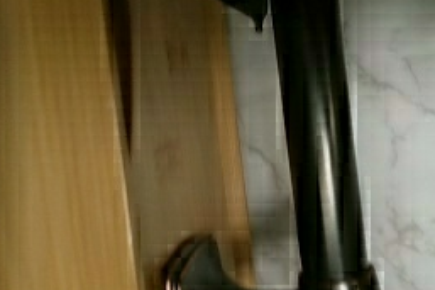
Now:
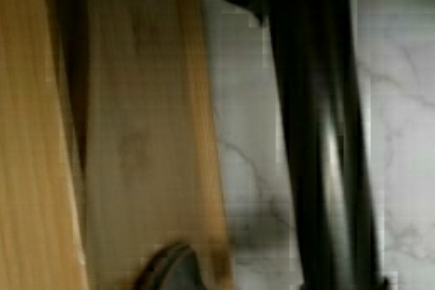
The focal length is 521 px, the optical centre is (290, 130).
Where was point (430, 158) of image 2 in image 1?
[430, 160]
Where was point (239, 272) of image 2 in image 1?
[260, 261]
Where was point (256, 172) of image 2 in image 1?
[272, 171]
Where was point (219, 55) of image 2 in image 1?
[239, 66]
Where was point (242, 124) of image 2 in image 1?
[260, 128]
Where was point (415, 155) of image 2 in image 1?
[416, 157]
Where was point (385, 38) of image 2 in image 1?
[389, 51]
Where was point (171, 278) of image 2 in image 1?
[197, 260]
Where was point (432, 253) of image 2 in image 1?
[432, 247]
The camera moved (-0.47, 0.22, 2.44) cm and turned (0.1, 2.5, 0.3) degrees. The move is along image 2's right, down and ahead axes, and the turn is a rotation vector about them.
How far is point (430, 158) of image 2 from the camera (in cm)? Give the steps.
Match in image 1: (430, 160)
Lens distortion: small
Corrected for the turn = (430, 160) rotated by (-0.1, -2.5, -0.3) degrees = (406, 160)
Disparity in x = 406 − 430 = -24 px
Pixels from centre = 406 − 290 = 116 px
Depth = (focal length × move right − pixels from centre × move ahead) / disparity = (521 × (-0.47) − 116 × 2.44) / (-24) = (-244.87 − 283.04) / (-24) = -527.91 / (-24) = 22.0 cm
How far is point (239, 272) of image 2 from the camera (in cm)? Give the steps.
Match in image 1: (260, 261)
Lens distortion: small
Corrected for the turn = (260, 261) rotated by (-0.1, -2.5, -0.3) degrees = (238, 263)
Disparity in y = 263 − 272 = -9 px, too small to triangulate
Depth ≈ 23.0 cm
